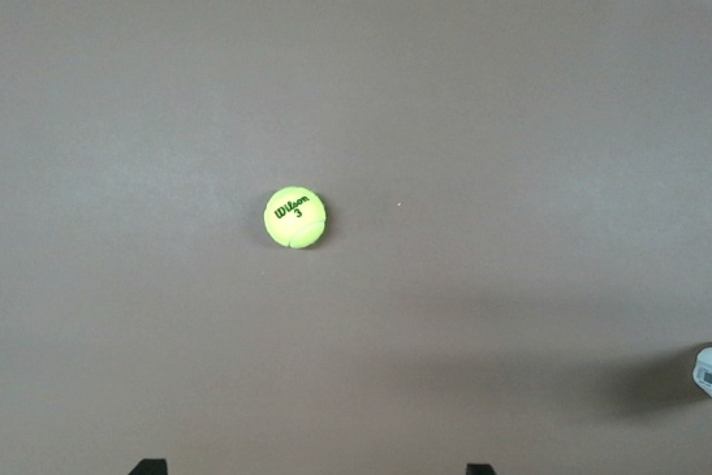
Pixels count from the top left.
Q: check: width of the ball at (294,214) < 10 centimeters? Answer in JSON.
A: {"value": true}
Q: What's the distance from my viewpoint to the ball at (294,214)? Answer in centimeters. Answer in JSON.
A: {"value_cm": 54.6}
